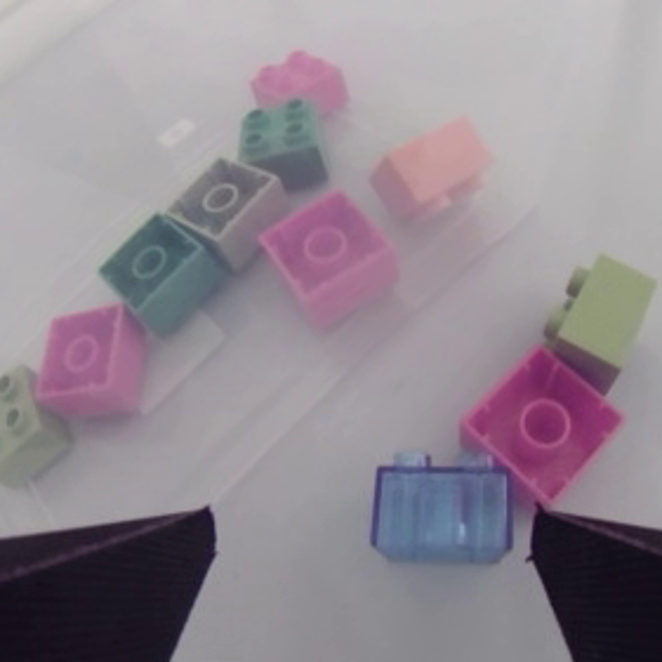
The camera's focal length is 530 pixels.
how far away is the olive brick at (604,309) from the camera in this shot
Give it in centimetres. 12.9 cm
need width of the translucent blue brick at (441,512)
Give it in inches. 0.9 in
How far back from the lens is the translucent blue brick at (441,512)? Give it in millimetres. 117 mm
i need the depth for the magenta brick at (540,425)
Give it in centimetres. 13.3 cm
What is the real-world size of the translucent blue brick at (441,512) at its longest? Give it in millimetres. 31 mm
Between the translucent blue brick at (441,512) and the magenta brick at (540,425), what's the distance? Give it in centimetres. 3.7 cm
